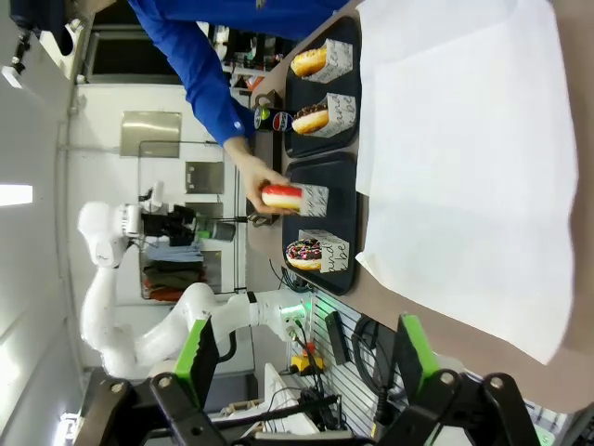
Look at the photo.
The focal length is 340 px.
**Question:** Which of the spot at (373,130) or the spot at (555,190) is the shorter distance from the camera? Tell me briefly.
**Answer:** The spot at (555,190) is closer.

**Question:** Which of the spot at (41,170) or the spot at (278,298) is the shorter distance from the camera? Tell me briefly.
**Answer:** The spot at (278,298) is closer.

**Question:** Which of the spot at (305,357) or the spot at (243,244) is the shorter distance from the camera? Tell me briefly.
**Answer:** The spot at (305,357) is closer.

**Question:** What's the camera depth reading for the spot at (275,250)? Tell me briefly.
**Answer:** The depth is 0.943 m.

